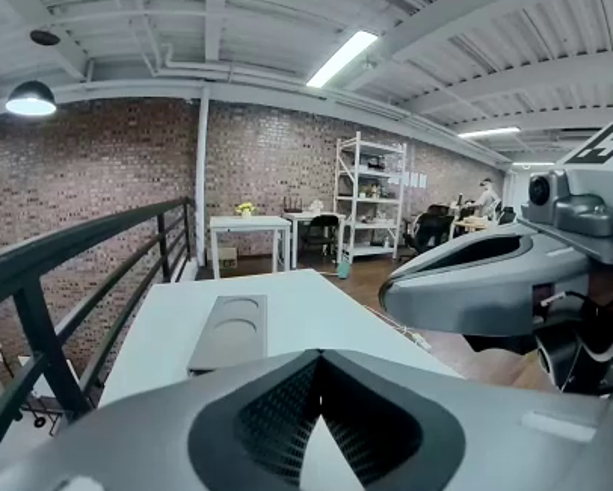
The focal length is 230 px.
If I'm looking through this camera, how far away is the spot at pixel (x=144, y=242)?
I'd estimate 109 in.

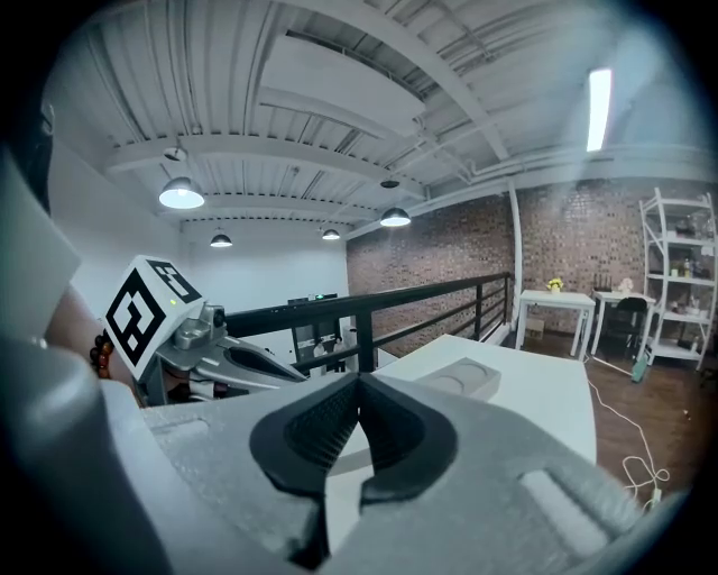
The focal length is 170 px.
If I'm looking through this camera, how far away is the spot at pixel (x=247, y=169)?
I'd estimate 84 in.

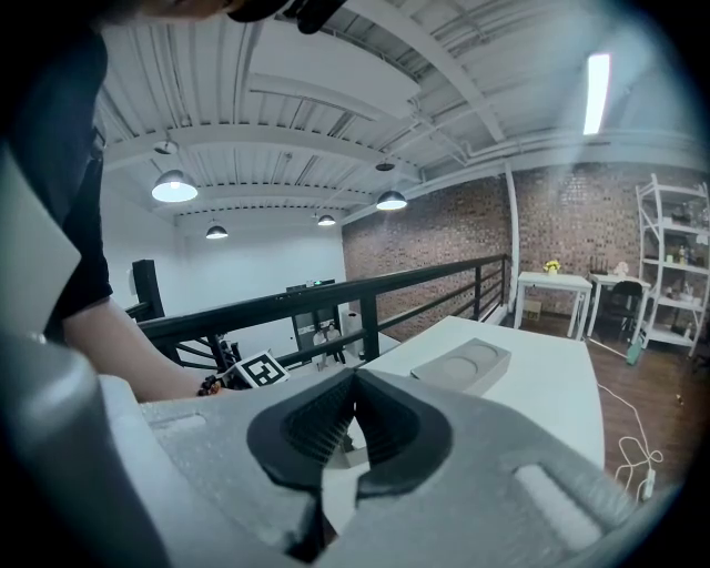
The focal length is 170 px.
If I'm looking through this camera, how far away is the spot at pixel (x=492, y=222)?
I'd estimate 92 in.

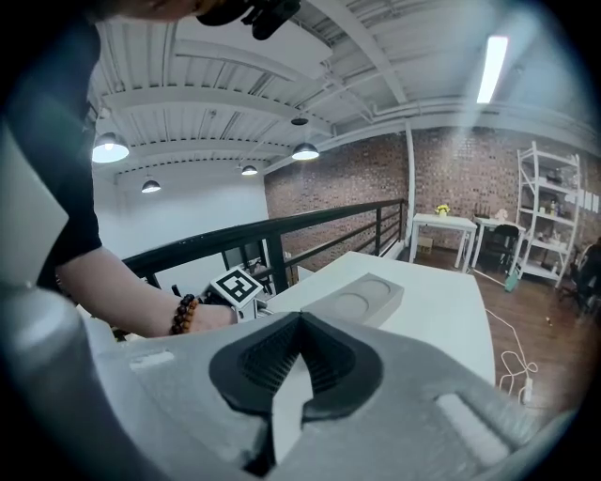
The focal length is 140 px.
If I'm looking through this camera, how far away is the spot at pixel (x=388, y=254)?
I'd estimate 82 in.

